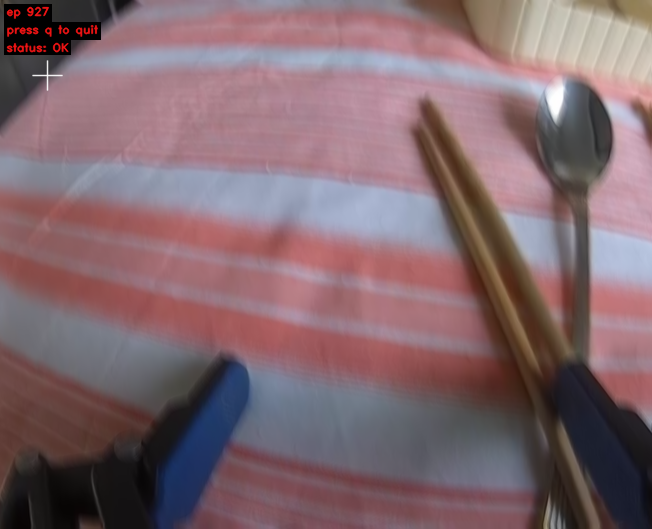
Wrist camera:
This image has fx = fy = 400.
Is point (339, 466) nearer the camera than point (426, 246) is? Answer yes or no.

yes

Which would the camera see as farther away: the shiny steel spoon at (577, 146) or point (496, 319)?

shiny steel spoon at (577, 146)

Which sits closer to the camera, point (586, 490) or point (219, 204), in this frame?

point (586, 490)

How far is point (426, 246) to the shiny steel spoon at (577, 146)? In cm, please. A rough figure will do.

9

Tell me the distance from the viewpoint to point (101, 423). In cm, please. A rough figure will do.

11

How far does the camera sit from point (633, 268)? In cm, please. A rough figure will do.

13

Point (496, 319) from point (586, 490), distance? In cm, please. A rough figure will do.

6

